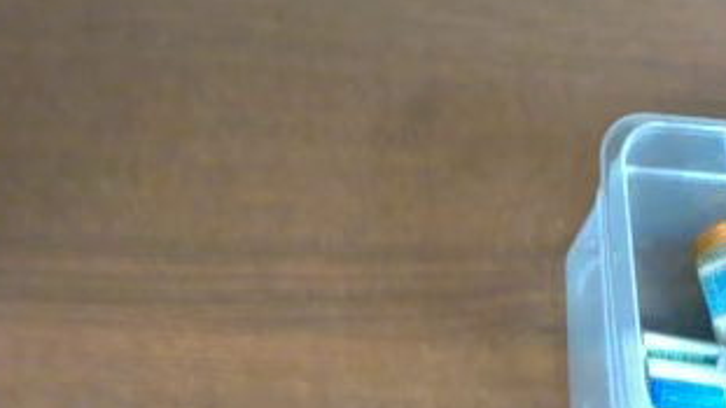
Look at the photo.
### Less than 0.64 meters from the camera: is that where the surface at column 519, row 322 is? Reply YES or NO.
YES

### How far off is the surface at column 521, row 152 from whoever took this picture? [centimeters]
40

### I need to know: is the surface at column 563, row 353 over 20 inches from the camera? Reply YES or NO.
NO

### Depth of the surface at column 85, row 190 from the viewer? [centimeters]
38

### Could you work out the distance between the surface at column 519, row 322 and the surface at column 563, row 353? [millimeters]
25

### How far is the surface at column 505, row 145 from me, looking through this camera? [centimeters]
40

